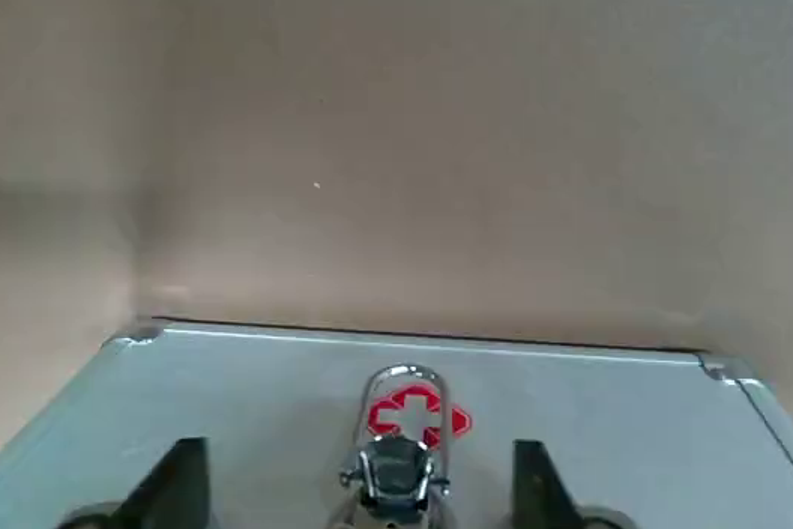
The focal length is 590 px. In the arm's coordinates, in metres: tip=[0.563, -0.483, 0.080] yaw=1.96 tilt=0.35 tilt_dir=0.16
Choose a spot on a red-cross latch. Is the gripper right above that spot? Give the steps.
Red-cross latch: pixel (400, 459)
Spot straight below the gripper: (363, 455)
Offset right in the image: about 0.011 m
Offset up in the image: about 0.013 m
Image right, in the arm's axes = (cos(yaw), sin(yaw)) = (cos(1.96), sin(1.96)) = (-0.379, 0.925)
Image up, in the arm's axes = (-sin(yaw), cos(yaw)) = (-0.925, -0.379)
Move = offset right * image right + offset up * image up = 0.011 * (-0.379, 0.925) + 0.013 * (-0.925, -0.379) = (-0.016, 0.005) m
Goal = tip + move = (0.563, -0.483) + (-0.016, 0.005) = (0.547, -0.478) m
Length of the move = sqrt((-0.016)^2 + 0.005^2) = 0.017 m
Lined up (within 0.02 m)? 0.017 < 0.02, so yes
